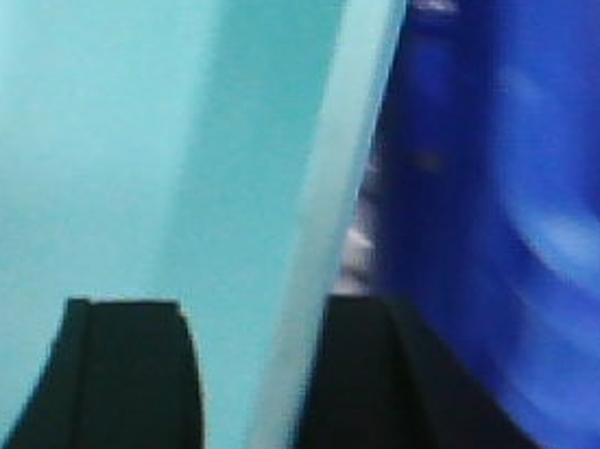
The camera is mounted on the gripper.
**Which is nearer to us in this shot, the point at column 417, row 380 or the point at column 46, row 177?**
The nearer one is the point at column 417, row 380.

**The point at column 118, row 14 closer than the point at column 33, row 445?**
Nope.

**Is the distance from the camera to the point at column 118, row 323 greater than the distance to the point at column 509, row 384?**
Nope.

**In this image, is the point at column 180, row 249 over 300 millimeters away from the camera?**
Nope.

